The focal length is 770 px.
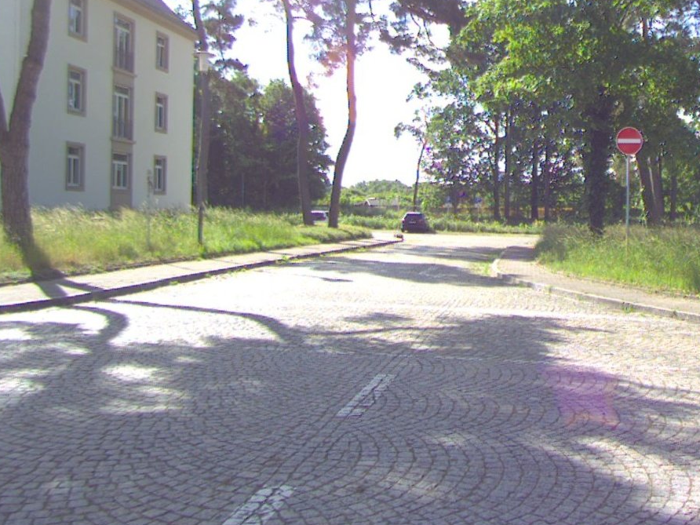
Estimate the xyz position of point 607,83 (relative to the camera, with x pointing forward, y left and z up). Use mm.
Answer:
(20804, -7240, 4862)

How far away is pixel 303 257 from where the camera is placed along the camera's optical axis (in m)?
21.8

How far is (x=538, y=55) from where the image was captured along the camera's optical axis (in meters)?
21.4

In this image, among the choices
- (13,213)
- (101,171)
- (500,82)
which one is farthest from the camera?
(101,171)

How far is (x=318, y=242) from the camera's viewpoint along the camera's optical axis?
28.9m

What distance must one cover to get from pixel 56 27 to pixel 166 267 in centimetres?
2568

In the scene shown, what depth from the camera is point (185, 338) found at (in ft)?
28.7

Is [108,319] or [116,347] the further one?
[108,319]

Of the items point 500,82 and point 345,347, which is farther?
point 500,82

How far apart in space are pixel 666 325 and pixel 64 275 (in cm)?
1067

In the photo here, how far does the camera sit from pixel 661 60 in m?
19.3

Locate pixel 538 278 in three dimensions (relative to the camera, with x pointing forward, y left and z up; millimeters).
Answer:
(16368, -4088, -349)

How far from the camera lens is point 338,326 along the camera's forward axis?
381 inches

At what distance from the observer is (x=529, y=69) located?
21.6m

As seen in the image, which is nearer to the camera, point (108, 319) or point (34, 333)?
point (34, 333)

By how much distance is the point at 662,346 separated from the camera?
8.52 metres

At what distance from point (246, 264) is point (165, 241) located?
3.13m

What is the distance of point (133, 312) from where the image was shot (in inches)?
428

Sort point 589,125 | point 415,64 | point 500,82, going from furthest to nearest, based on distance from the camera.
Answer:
point 415,64, point 589,125, point 500,82

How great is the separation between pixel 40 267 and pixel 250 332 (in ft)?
26.4

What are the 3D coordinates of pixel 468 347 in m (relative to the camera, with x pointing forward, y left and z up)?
(8.29, -1.28, -0.88)

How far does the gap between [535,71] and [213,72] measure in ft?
47.9

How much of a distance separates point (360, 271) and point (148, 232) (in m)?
6.33
